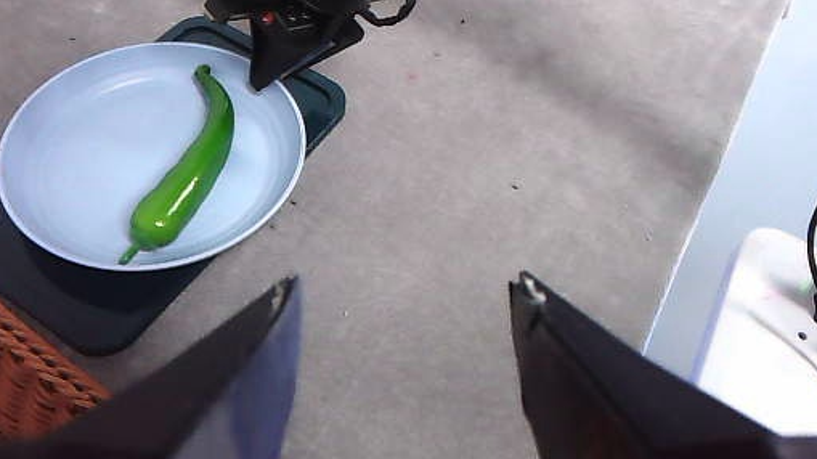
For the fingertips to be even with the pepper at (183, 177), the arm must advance 34.2 centimeters.
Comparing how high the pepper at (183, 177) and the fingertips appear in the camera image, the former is higher.
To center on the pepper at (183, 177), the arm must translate left.
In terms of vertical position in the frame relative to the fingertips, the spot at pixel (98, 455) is further down.
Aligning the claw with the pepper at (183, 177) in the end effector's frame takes 15.2 centimeters left and 11.7 centimeters down.
